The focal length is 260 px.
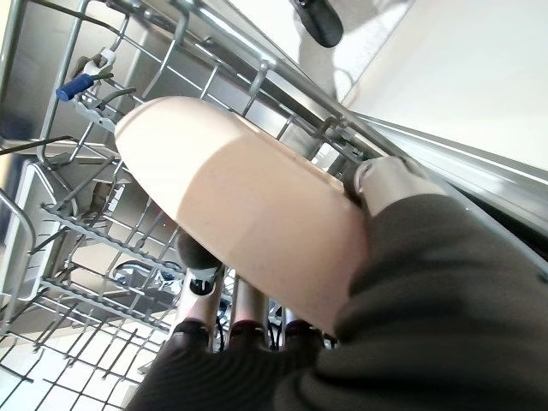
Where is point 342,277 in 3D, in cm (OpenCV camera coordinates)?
(2.1, 2.0, 8.0)

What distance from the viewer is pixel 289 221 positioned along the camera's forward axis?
3.17 inches

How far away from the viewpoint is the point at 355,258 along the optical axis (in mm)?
81

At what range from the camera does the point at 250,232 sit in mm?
81

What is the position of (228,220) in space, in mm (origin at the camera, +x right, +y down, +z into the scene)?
(-14, 3, 82)

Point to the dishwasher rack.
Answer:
(76, 223)

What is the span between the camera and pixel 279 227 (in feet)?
0.264

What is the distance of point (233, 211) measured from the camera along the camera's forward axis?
0.082 m

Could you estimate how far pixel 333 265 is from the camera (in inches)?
3.16

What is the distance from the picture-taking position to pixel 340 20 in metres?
0.555

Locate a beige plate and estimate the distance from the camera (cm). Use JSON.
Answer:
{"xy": [247, 213], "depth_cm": 8.1}

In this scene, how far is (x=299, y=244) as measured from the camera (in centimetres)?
8.0
